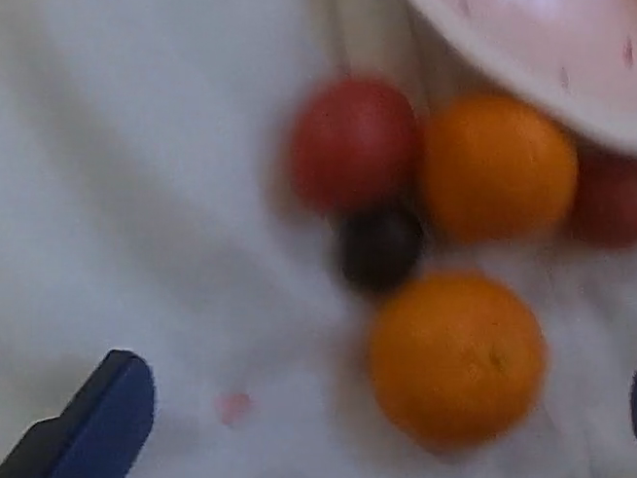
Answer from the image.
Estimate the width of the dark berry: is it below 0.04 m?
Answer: yep
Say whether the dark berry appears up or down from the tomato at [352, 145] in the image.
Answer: down
